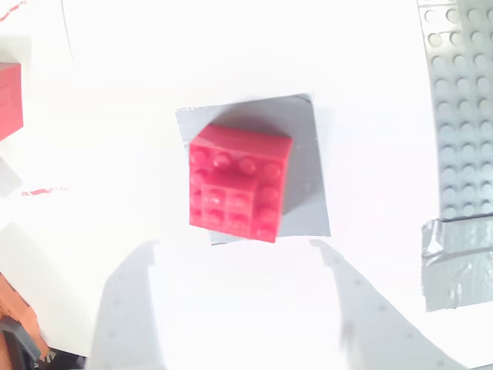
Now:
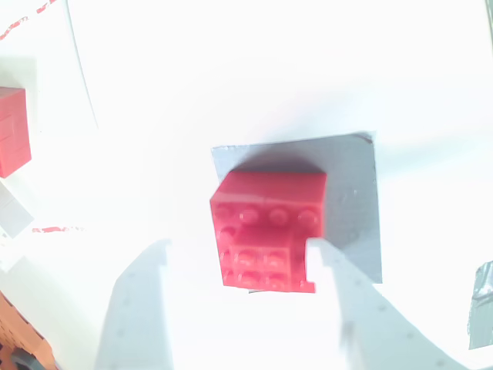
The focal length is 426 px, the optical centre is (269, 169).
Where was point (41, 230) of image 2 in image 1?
[30, 193]
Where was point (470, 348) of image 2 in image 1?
[427, 310]
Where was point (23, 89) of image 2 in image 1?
[19, 64]
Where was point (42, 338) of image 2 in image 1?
[28, 306]
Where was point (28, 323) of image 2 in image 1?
[15, 291]
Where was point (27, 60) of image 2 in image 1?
[23, 39]
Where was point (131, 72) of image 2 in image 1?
[111, 46]
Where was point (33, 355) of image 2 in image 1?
[19, 322]
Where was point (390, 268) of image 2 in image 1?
[337, 221]
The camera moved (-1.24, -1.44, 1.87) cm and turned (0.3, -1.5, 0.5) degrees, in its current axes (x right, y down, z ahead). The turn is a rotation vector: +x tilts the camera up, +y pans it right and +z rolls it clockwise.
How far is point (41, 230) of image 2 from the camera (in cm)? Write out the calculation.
Same point in image 1: (30, 193)
Lens distortion: too large to triangulate
Estimated depth ≈ 17.3 cm
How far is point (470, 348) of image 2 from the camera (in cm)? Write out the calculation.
Same point in image 1: (427, 310)
Lens distortion: too large to triangulate
Estimated depth ≈ 14.8 cm
